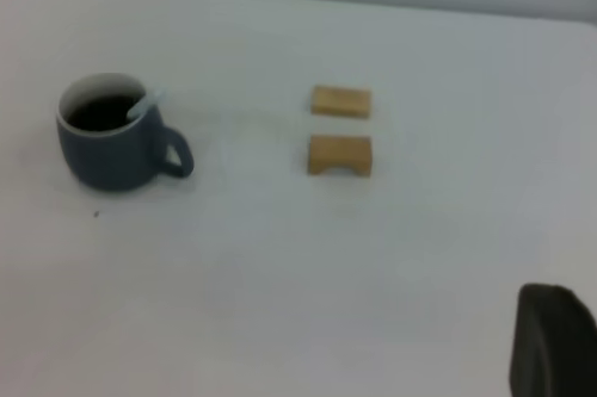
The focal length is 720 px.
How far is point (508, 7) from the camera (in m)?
0.86
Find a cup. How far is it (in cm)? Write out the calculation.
Position in the image: (115, 153)
Edges: (109, 73), (134, 188)
Size in the image = sqrt((134 - 109)^2 + (188 - 73)^2) = 118 px
Real size: about 10.8 cm
Distance from the camera = focal length * real size / size in the image = 720 * 10.8 / 118 = 65.9 cm
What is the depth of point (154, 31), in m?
0.82
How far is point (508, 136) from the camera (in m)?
0.74
